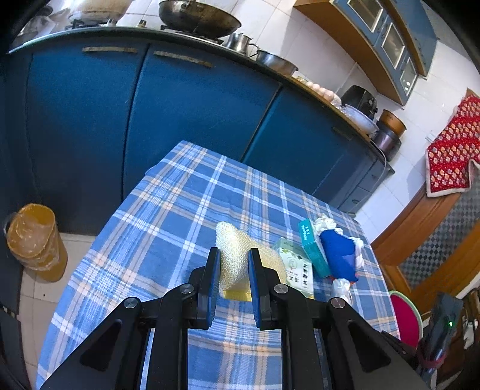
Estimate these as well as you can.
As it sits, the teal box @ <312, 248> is 6.0 cm tall.
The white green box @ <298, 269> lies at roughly 22.3 cm from the camera.
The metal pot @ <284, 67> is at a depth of 61.6 cm.
